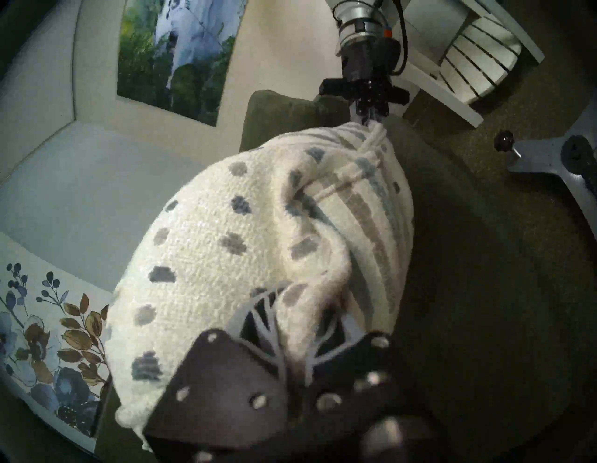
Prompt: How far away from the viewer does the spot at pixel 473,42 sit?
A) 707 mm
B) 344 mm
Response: A

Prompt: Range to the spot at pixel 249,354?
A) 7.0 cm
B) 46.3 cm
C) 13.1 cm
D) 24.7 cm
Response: A

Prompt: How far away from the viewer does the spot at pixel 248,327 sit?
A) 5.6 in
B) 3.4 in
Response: B

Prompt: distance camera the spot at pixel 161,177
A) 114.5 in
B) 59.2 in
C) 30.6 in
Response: B

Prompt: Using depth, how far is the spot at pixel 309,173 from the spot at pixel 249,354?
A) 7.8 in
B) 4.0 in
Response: B

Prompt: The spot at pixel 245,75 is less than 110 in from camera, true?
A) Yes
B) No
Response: A

